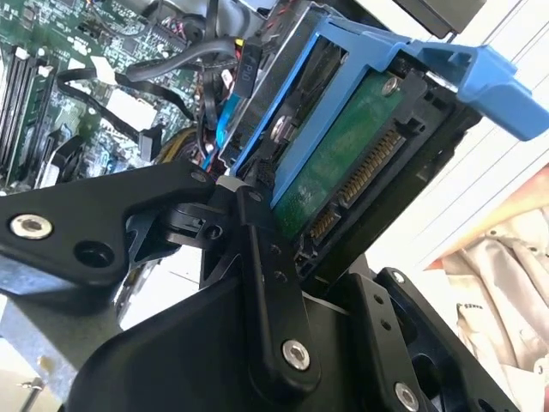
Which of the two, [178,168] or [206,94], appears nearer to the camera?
[178,168]

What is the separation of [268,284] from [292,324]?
0.036 feet

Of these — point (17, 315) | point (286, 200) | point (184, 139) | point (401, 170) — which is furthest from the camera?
point (184, 139)

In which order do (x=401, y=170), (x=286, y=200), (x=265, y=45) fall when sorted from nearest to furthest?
(x=401, y=170) → (x=286, y=200) → (x=265, y=45)

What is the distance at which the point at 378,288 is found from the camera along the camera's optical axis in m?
0.10

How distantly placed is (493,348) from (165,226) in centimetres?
67.4

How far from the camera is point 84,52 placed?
1.029ft

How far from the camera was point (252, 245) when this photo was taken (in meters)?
0.09

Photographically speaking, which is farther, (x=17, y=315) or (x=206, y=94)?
(x=206, y=94)

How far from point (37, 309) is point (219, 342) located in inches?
1.35

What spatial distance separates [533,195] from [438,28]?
496 millimetres

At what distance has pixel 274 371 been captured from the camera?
0.195 ft

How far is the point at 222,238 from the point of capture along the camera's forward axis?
0.11 meters

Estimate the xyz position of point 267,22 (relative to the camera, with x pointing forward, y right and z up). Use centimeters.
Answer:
(24.2, -0.5, 13.1)

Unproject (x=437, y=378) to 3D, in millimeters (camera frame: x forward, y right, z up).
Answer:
(92, 45, -48)

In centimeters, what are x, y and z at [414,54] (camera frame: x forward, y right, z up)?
(9.1, 3.8, 4.1)

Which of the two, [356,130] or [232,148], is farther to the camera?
[232,148]

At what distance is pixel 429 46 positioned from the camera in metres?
0.09

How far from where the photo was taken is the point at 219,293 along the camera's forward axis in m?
0.08

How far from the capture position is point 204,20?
0.982 feet

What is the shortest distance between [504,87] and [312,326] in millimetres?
68

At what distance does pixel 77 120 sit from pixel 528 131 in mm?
384

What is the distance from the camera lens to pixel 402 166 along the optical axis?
88 mm
